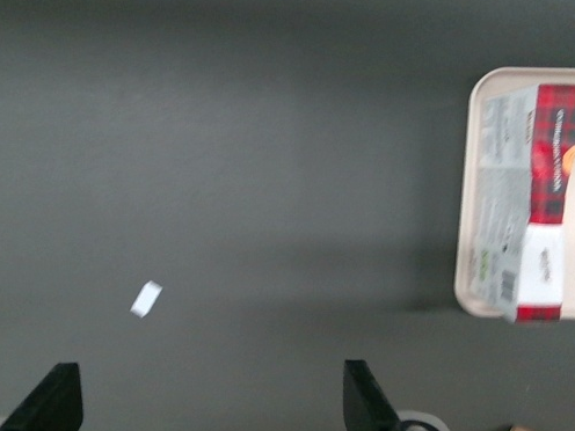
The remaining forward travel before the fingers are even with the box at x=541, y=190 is 23 cm.
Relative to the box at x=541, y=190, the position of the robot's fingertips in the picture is lower.
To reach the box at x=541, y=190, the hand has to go right.
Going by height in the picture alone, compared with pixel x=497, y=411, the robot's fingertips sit higher.
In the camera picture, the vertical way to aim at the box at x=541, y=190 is up.
